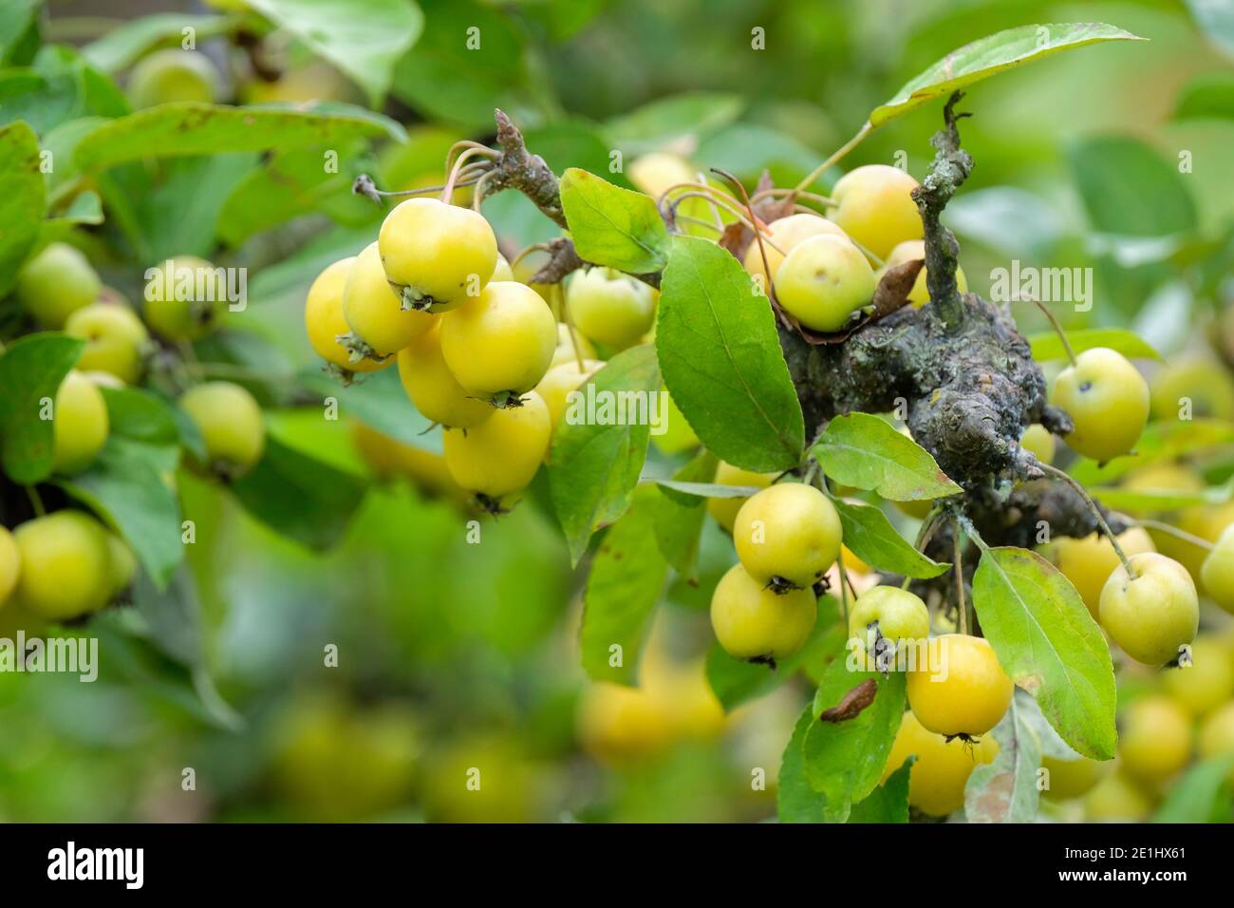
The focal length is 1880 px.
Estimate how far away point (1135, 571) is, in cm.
38.7
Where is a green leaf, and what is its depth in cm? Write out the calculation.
Position in the image: (226, 130)
Opposite edges: (78, 144), (401, 127)
Span in pixels = sqrt((401 - 78)**2 + (144 - 127)**2) = 323 px
Actual span ~ 7.9 cm
Depth = focal length * actual span / span in pixels = 1880 * 7.9 / 323 = 46.0 cm
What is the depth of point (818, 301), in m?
0.388
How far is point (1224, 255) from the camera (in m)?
0.597
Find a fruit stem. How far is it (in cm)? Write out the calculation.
Position in the image: (1094, 514)
Opposite edges: (1048, 463), (1135, 576)
Span in pixels = sqrt((1135 - 1048)**2 + (576 - 463)**2) = 143 px
Actual span ~ 2.9 cm
Depth = focal length * actual span / span in pixels = 1880 * 2.9 / 143 = 38.1 cm
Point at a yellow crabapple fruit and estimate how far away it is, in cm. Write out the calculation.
Position in the image: (500, 341)
Opposite edges: (469, 391), (531, 290)
Span in pixels = sqrt((531 - 469)**2 + (391 - 290)**2) = 119 px
Actual span ~ 2.3 cm
Depth = focal length * actual span / span in pixels = 1880 * 2.3 / 119 = 36.3 cm
